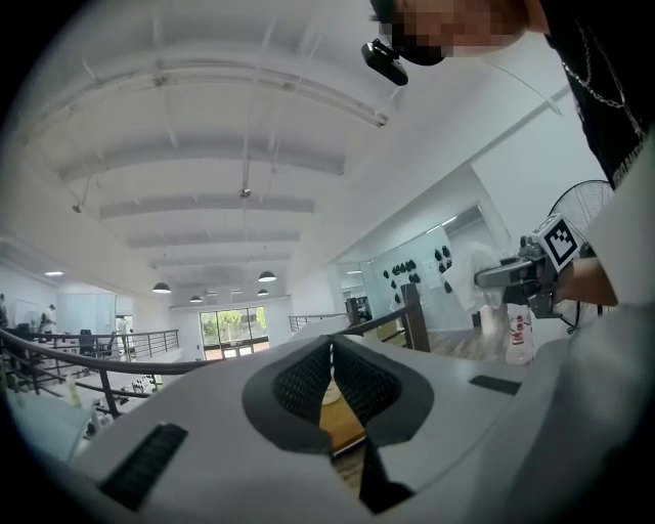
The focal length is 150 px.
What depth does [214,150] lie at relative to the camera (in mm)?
1710

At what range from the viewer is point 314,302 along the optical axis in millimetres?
4895

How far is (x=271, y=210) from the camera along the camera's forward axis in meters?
3.484

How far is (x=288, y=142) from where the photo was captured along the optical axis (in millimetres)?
2066

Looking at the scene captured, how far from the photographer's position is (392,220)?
212.3cm

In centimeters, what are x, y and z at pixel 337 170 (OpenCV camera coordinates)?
(15.6, -172.3, 270.2)

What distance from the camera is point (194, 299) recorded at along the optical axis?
5.183 m

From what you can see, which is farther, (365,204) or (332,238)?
(332,238)

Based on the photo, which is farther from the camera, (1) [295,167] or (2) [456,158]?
(1) [295,167]

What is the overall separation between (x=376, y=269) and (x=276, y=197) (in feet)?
11.558

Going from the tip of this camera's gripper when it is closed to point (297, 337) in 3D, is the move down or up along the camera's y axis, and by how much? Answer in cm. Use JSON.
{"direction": "down", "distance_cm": 115.6}

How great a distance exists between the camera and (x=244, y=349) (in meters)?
6.240

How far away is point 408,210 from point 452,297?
239.1 cm

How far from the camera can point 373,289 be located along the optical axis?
4.692 m

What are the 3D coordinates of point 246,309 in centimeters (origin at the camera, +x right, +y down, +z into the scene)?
(-389.9, 230.6, 661.1)

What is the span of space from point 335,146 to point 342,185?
72.7cm

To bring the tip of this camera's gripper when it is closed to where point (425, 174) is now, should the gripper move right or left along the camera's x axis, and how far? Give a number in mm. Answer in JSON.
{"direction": "right", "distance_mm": 1047}

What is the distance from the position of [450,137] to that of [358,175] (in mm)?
1509

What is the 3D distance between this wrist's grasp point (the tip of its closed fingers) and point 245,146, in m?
2.103

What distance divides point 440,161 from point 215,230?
5.145 m

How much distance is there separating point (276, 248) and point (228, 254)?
1.797 meters

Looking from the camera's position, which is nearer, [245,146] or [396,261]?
[245,146]

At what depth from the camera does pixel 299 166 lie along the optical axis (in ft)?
7.772

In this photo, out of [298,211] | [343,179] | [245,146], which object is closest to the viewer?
[245,146]

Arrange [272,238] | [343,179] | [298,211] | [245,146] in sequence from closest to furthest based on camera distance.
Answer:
[245,146] < [343,179] < [298,211] < [272,238]

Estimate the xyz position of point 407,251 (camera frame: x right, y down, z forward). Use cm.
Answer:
(205.6, -24.8, 378.5)

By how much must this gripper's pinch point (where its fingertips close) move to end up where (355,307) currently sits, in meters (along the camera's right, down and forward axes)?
(0.509, 0.859, 2.806)
